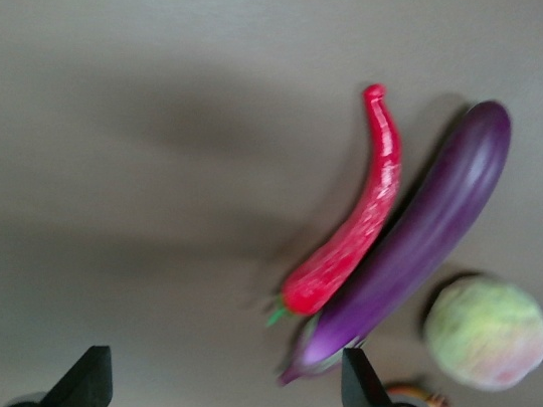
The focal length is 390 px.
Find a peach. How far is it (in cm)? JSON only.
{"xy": [488, 332], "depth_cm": 26.4}
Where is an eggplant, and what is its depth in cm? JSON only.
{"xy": [411, 244], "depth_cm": 24.8}
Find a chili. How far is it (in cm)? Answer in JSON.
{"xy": [350, 224], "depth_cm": 26.3}
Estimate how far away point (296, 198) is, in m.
0.267
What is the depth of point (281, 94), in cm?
23.8
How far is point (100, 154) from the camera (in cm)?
24.1
